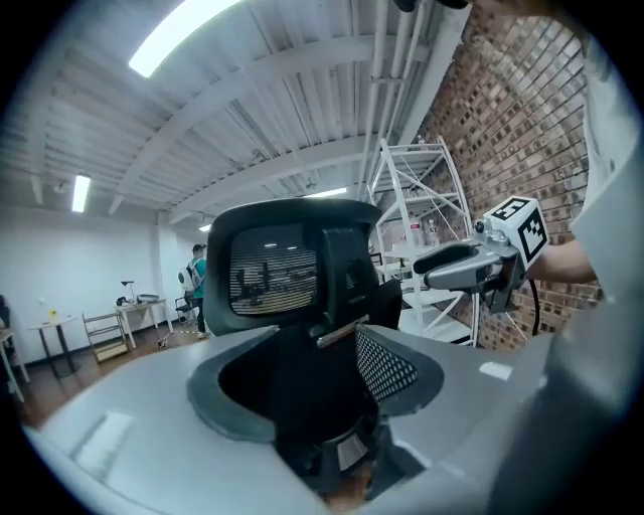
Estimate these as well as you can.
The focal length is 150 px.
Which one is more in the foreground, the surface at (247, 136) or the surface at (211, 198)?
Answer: The surface at (247, 136)
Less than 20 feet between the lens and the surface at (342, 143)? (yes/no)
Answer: Yes
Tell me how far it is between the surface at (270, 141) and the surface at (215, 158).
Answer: Around 3.3 feet
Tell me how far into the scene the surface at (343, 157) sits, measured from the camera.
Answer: Around 7.6 feet
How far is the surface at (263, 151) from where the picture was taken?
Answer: Around 7.3 feet
